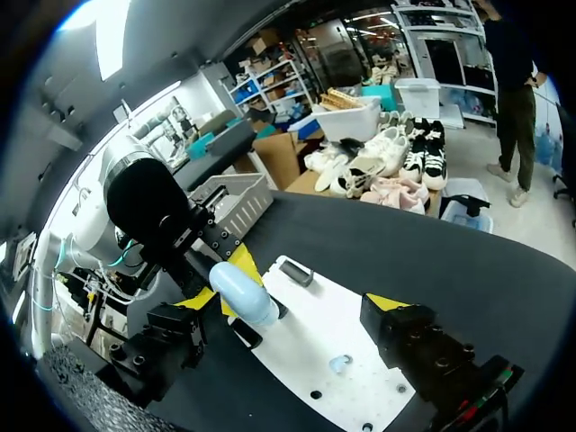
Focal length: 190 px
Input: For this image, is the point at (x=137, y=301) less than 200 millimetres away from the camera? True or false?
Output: false
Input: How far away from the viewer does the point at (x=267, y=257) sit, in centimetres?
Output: 36.7 centimetres
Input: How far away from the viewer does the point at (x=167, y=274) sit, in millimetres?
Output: 494 millimetres
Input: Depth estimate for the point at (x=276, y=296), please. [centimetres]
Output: 28.9 centimetres
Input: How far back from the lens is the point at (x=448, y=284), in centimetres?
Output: 18.3 centimetres
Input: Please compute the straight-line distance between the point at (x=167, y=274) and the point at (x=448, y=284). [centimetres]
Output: 68.4 centimetres
